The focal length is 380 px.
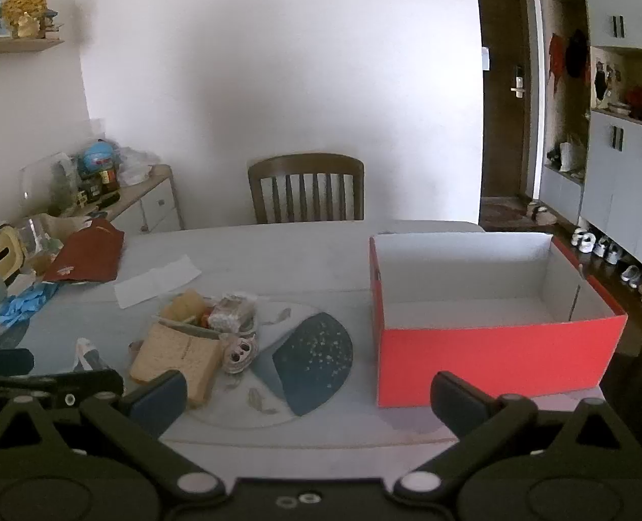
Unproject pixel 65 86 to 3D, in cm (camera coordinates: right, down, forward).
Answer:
(-103.2, -73.6, 115.9)

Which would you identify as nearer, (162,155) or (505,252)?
(505,252)

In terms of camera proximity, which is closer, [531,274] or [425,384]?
[425,384]

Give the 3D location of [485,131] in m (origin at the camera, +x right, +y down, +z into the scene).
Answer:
(1.409, -1.125, 2.882)

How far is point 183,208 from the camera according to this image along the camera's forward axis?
1.559m

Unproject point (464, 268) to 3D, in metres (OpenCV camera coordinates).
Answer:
(0.207, 0.009, 0.520)

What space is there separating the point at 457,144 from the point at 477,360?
129.1cm

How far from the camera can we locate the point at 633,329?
57.38 inches

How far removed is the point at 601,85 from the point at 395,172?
1903 mm

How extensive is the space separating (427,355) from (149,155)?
4.884 feet

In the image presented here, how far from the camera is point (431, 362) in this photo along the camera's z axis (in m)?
0.336

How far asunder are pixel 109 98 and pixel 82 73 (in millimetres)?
199

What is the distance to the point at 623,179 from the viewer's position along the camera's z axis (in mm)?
1754

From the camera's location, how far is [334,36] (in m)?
1.239

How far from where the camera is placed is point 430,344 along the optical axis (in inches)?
12.85

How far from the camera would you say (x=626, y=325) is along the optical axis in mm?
1495

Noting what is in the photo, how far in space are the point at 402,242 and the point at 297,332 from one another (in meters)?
0.190

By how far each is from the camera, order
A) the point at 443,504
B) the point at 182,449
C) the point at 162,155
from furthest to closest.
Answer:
the point at 162,155 → the point at 182,449 → the point at 443,504

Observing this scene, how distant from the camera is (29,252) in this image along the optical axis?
74.8cm

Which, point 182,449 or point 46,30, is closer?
point 182,449

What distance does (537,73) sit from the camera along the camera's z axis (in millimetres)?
2472

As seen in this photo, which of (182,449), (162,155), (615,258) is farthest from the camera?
(615,258)

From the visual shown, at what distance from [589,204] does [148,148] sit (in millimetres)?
2742
